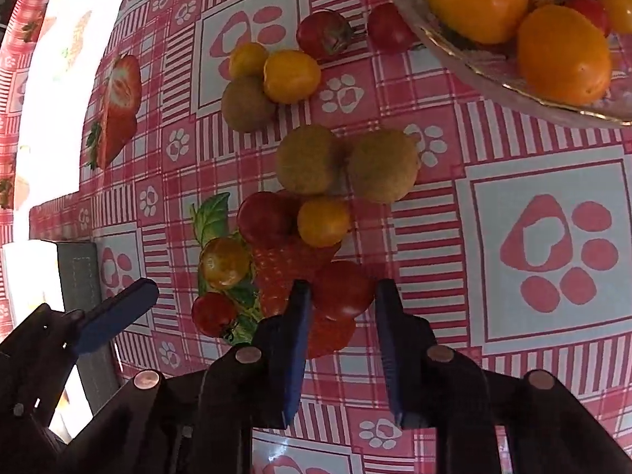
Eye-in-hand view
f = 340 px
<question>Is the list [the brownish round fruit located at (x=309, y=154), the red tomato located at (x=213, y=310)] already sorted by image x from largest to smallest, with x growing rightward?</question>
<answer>yes</answer>
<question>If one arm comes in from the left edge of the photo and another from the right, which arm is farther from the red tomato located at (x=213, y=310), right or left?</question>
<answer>right</answer>
